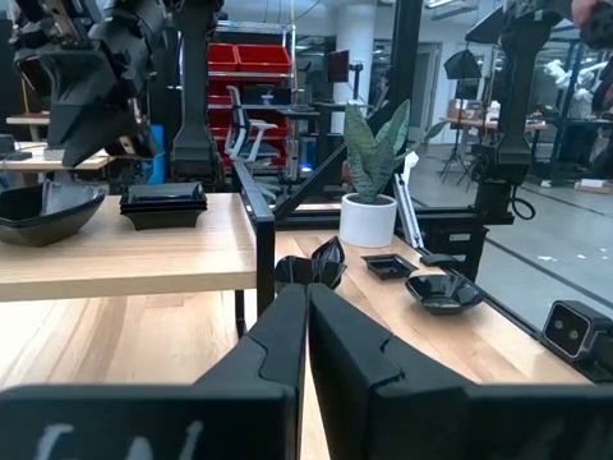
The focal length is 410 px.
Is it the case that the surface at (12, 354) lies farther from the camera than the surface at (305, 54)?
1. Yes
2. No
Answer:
2. No
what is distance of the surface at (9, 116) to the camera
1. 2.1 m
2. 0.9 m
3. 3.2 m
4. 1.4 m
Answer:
3. 3.2 m
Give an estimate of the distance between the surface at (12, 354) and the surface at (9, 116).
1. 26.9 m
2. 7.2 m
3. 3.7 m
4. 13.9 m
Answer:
3. 3.7 m
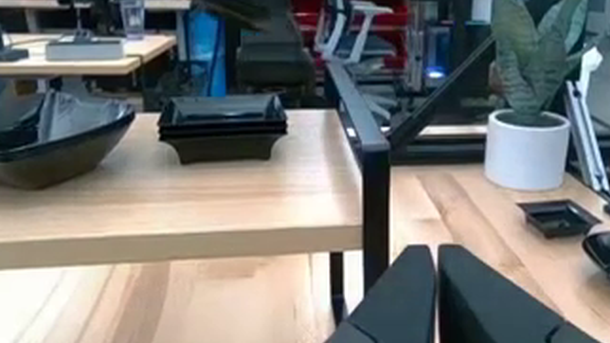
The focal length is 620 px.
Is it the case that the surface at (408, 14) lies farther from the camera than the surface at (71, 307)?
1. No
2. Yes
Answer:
2. Yes
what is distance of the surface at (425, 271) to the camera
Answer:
0.1 m.
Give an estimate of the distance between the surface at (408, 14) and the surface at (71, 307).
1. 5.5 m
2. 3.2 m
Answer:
2. 3.2 m
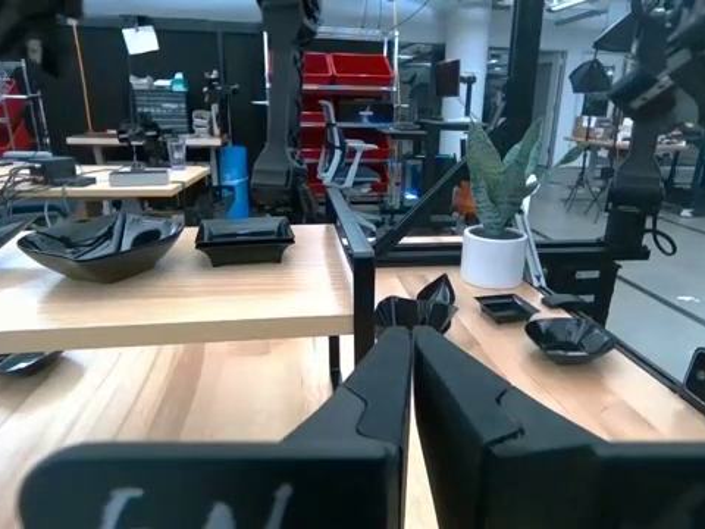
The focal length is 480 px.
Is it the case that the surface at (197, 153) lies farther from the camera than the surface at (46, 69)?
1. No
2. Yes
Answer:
2. Yes
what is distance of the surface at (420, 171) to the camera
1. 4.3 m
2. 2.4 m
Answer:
1. 4.3 m
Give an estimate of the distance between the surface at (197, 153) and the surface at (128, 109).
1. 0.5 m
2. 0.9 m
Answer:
2. 0.9 m
